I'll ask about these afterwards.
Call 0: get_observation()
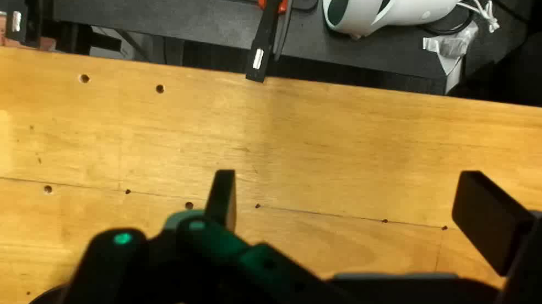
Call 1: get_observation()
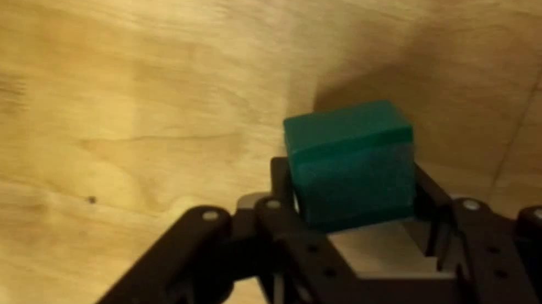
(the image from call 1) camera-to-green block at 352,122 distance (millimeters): 148
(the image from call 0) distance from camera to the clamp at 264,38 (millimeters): 442
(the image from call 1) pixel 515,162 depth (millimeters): 195
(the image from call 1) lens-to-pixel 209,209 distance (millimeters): 118
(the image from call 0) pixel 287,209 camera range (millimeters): 452
